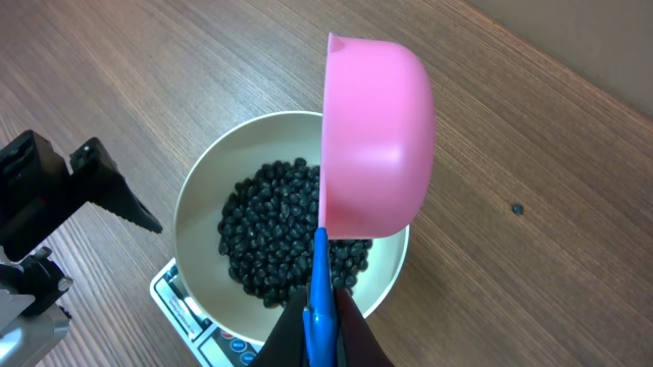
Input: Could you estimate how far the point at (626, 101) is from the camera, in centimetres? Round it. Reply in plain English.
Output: Measured from the camera, the point at (626, 101) is 34 centimetres away.
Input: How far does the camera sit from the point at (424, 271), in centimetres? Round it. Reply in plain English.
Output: The z-distance from the camera to the point at (424, 271) is 31 centimetres.
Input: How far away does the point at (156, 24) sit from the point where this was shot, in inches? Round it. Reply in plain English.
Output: The point at (156, 24) appears at a camera distance of 17 inches.
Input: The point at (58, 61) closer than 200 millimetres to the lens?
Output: no
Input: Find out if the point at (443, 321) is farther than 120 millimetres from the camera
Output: yes
